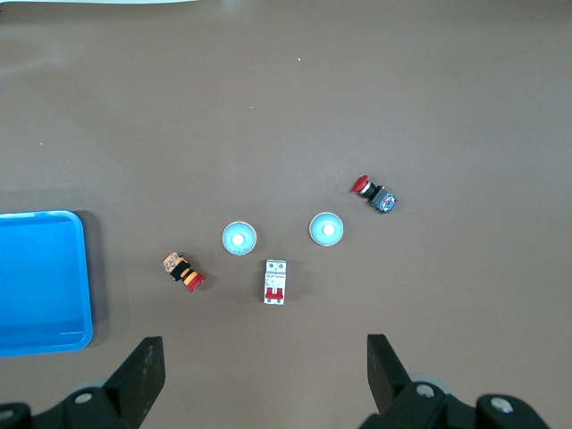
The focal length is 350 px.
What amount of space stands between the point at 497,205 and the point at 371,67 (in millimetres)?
360

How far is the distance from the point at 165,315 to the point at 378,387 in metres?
0.61

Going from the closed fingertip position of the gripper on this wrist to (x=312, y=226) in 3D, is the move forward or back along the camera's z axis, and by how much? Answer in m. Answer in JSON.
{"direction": "forward", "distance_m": 0.480}

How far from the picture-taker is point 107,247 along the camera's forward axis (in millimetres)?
659

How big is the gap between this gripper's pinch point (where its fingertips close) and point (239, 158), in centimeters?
52.8

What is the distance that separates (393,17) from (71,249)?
0.76 m

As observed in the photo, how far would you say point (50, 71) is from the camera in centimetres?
64.5

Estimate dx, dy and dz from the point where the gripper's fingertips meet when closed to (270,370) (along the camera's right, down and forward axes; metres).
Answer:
(-0.024, 0.243, 0.510)

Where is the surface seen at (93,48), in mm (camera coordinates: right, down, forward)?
(-366, -315, 645)

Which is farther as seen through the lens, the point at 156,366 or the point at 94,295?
the point at 94,295

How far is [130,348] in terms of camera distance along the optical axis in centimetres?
66.8

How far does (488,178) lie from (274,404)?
607mm

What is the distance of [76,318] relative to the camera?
66.0 centimetres

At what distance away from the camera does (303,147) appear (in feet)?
2.16

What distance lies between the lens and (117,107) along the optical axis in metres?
0.65

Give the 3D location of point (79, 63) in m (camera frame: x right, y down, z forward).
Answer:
(-0.394, -0.288, 0.645)

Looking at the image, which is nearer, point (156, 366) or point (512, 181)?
point (156, 366)

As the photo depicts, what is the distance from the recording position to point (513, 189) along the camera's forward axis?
666 mm

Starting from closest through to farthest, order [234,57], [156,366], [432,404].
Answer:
[432,404] → [156,366] → [234,57]

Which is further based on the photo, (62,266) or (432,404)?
(62,266)

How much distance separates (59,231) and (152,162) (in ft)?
0.72

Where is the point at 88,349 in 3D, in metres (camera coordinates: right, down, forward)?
(-0.389, 0.259, 0.666)

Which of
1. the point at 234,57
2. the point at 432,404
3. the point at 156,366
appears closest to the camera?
the point at 432,404

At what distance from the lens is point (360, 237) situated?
0.67 m

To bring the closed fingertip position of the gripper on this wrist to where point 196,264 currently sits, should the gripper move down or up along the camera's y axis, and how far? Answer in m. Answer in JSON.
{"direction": "down", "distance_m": 0.034}

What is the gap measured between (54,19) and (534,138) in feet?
3.08

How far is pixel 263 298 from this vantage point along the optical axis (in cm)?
66.8
